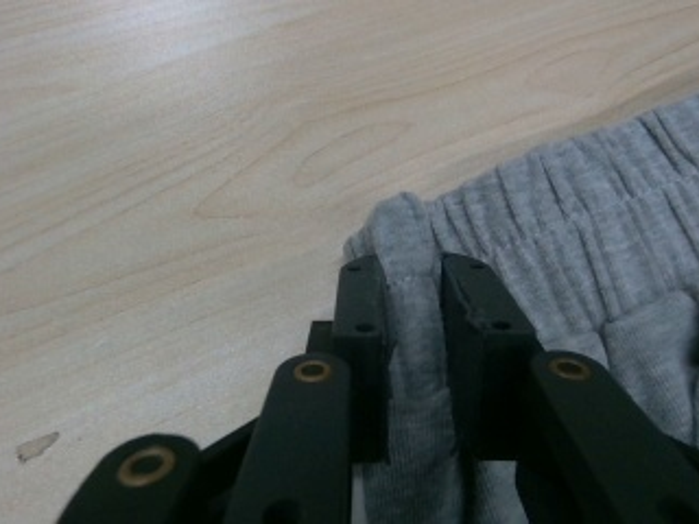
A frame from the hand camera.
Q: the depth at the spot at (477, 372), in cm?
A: 7.3 cm.
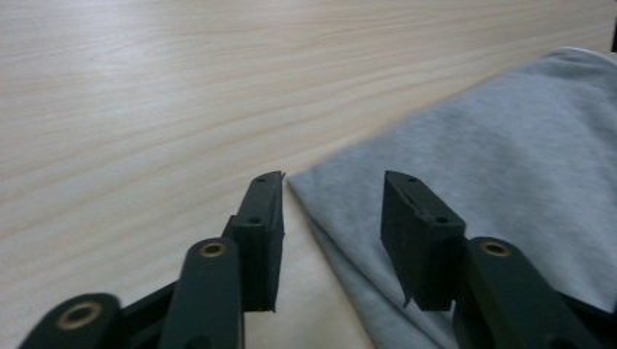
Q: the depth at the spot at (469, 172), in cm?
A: 17.3 cm.
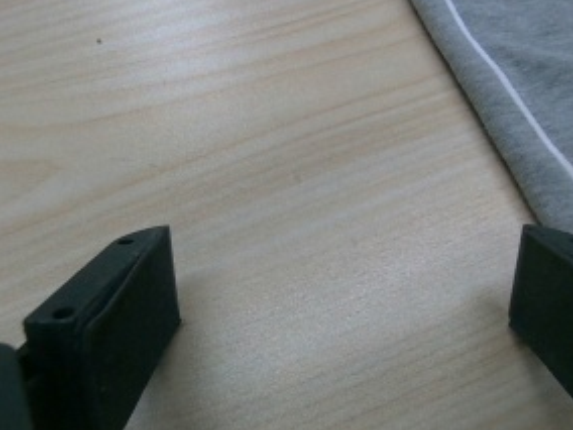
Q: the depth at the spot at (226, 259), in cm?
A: 11.5 cm.
